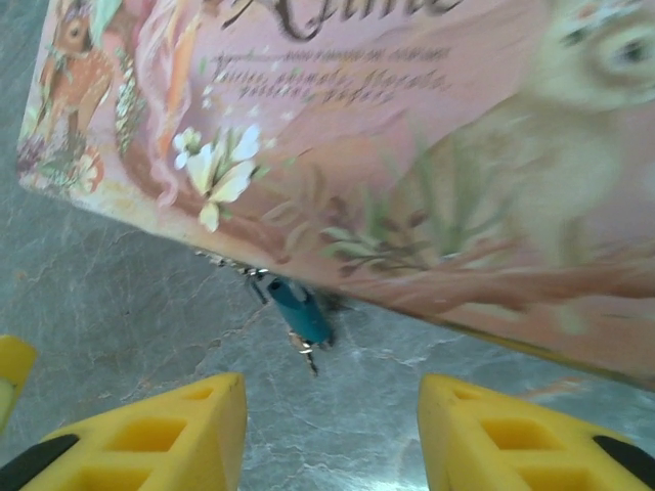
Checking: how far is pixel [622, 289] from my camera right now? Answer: Around 0.069 meters.
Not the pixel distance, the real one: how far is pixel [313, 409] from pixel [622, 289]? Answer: Just about 0.154 meters.
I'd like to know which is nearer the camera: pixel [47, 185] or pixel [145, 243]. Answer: Pixel [47, 185] is closest.
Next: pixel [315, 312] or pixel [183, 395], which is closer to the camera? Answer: Going with pixel [183, 395].
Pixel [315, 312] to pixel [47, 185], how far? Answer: Close to 0.120 meters.
